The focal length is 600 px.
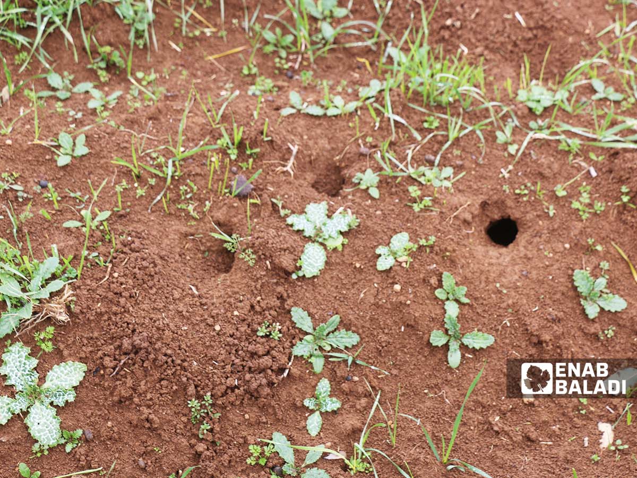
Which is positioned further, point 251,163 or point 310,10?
point 310,10

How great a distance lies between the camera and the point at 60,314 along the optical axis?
2.26 metres

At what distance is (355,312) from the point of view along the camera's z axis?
94.4 inches

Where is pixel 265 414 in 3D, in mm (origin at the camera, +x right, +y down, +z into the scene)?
(-194, 648, 2227)

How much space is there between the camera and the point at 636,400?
2.27 meters

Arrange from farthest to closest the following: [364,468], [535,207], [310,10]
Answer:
[310,10]
[535,207]
[364,468]

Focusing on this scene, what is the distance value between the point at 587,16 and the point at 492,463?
7.93ft

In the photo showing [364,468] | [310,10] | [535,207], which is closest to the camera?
[364,468]

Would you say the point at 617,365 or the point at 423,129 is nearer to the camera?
the point at 617,365

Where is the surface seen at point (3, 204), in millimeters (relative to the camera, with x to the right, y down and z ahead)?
(-1280, -139, 2504)

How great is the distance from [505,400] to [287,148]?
143 centimetres

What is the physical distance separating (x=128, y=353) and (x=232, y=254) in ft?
1.89

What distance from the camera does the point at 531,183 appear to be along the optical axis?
2685 millimetres

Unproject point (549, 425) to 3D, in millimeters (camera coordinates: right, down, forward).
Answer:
(877, 706, 2236)

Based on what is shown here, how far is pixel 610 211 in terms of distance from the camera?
2.60 m

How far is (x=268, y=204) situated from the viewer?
2.61 m

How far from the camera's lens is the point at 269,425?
2.20 metres

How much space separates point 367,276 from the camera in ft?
8.10

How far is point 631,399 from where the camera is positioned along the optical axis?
2.28 metres

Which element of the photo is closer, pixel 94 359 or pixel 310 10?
pixel 94 359

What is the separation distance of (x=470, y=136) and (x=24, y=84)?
2.12m

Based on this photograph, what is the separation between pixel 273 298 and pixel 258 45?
145 centimetres

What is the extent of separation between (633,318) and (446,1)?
74.9 inches
